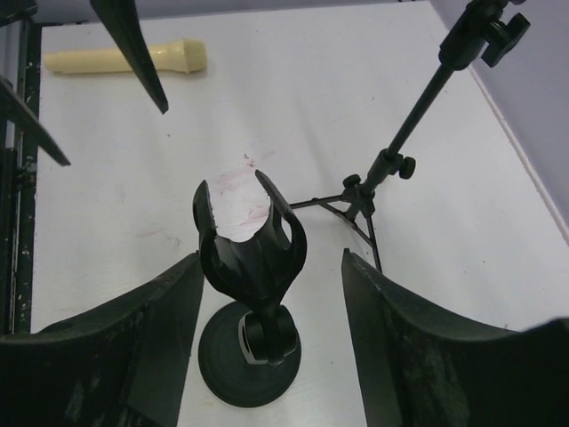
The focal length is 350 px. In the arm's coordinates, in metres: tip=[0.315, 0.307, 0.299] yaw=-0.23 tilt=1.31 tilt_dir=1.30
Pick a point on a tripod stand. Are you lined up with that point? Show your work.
Tripod stand: at (478, 27)
Where the gripper would land if it went straight down: (272, 261)
Error right in the picture ≈ 0.112 m
Error up in the picture ≈ 0.130 m
Picture right, in the arm's axes = (cos(yaw), sin(yaw)) = (cos(-0.23), sin(-0.23)) = (0.974, -0.228)
Picture up, in the arm's axes = (-sin(yaw), cos(yaw)) = (0.228, 0.974)
Move = error right × picture right + error up × picture up = 0.112 × (0.974, -0.228) + 0.130 × (0.228, 0.974) = (0.139, 0.101) m
Target = tip + move = (0.315, 0.307) + (0.139, 0.101) = (0.454, 0.408) m
Length of the move = √(0.139² + 0.101²) = 0.172 m
Lined up (within 0.02 m)? 0.172 ≥ 0.02, so no
